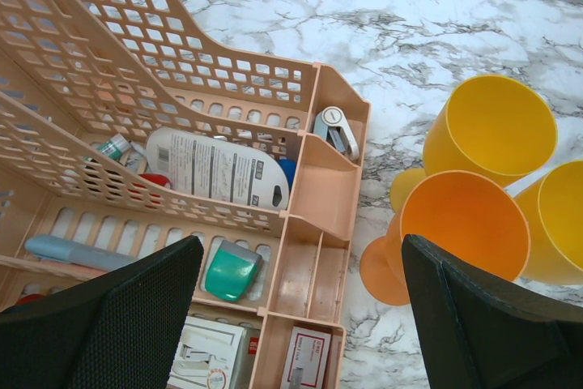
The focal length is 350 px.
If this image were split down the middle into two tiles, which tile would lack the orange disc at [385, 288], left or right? left
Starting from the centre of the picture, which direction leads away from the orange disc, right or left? left
